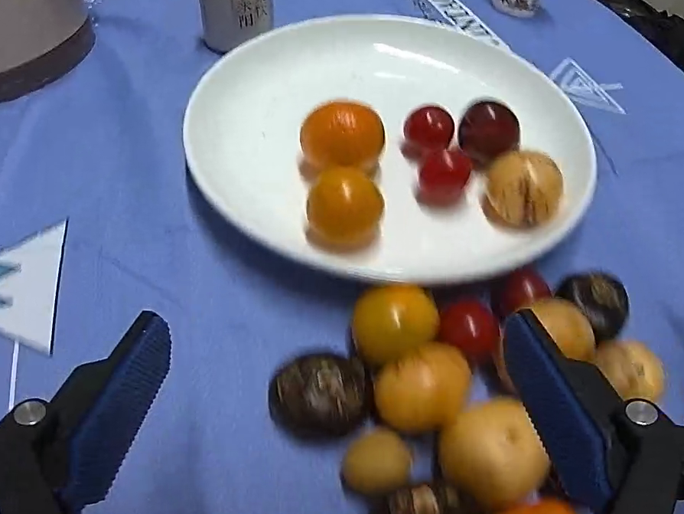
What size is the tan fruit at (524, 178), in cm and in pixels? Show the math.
Actual size ≈ 4.3 cm
Opposite edges: (524, 149), (524, 229)
Apparent size = 229 - 149 = 80 px
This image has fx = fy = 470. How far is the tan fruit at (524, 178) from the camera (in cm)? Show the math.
Depth = focal length × actual size / apparent size = 470 × 4.3 / 80 = 25.3 cm
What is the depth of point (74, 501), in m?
0.06
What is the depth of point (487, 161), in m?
0.27
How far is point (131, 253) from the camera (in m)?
0.24
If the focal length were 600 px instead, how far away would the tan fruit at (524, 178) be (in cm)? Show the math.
Depth = focal length × actual size / apparent size = 600 × 4.3 / 80 = 32.2 cm
